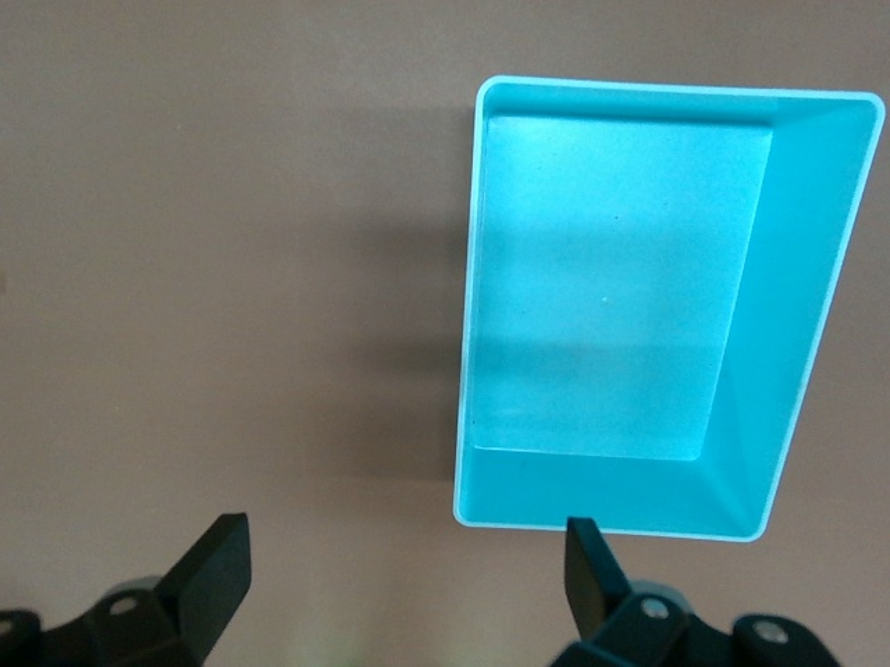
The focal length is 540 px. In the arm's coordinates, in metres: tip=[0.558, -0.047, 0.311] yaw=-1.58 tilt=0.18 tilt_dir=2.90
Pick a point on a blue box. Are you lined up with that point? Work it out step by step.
Blue box: at (659, 228)
Spot straight below the gripper: (447, 299)
Gap right in the image ≈ 0.172 m
Gap up in the image ≈ 0.060 m
Image right, in the arm's axes = (cos(yaw), sin(yaw)) = (cos(-1.58), sin(-1.58)) = (-0.009, -1.000)
Image up, in the arm's axes = (-sin(yaw), cos(yaw)) = (1.000, -0.009)
Move = gap right · image right + gap up · image up = 0.172 · (-0.009, -1.000) + 0.060 · (1.000, -0.009) = (0.058, -0.173) m
Target = tip + move = (0.558, -0.047) + (0.058, -0.173) = (0.616, -0.220) m
Length of the move = √(0.058² + (-0.173)²) = 0.182 m
Lined up (within 0.02 m)? 0.182 ≥ 0.02, so no
